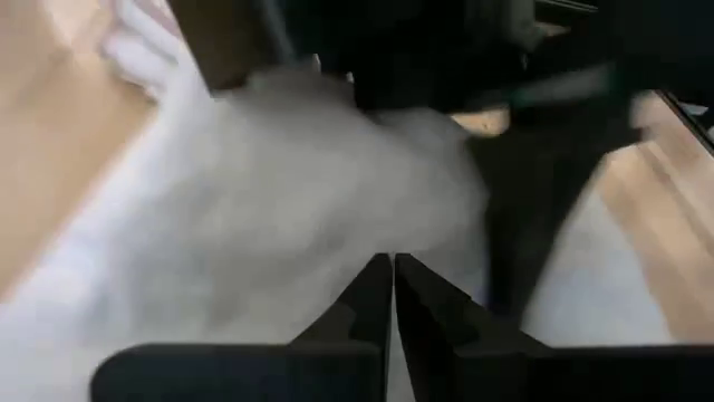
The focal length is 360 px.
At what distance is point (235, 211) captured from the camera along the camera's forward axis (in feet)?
0.434

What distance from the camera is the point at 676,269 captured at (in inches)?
8.09

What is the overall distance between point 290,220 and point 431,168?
5.7cm

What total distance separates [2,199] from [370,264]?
0.548 ft

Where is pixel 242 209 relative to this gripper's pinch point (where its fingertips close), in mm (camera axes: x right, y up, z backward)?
(-53, 18, -23)

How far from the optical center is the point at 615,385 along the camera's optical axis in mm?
36

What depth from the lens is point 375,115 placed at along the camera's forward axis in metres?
0.144

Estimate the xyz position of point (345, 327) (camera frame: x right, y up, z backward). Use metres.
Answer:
(-0.003, -0.021, -0.063)

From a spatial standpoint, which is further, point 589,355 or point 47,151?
point 47,151

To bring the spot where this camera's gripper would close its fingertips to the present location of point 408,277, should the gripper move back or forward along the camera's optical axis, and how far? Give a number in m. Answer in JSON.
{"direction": "back", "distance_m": 0.023}

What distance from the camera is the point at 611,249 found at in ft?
0.655

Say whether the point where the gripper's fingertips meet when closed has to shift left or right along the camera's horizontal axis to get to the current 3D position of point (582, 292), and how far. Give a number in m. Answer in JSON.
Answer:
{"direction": "right", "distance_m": 0.101}

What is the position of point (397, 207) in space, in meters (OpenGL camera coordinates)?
(0.014, -0.001, -0.136)

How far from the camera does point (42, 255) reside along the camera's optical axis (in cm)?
14.0

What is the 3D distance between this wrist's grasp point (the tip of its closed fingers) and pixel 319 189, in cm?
4.4

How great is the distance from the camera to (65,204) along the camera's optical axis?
0.516ft

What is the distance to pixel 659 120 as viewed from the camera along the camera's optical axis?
0.314 metres

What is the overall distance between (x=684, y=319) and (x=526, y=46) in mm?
177

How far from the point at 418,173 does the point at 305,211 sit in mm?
46

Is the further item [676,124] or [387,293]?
[676,124]

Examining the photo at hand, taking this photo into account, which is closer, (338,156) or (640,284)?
(338,156)

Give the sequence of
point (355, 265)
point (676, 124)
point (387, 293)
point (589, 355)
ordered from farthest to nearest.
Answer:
1. point (676, 124)
2. point (355, 265)
3. point (387, 293)
4. point (589, 355)

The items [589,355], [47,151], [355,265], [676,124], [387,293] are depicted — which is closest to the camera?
[589,355]

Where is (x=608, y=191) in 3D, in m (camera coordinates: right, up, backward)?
(0.165, 0.009, -0.238)

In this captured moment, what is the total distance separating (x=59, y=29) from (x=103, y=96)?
0.075 metres

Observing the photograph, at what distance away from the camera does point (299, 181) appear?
135 mm

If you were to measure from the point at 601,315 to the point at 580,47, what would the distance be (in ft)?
0.454
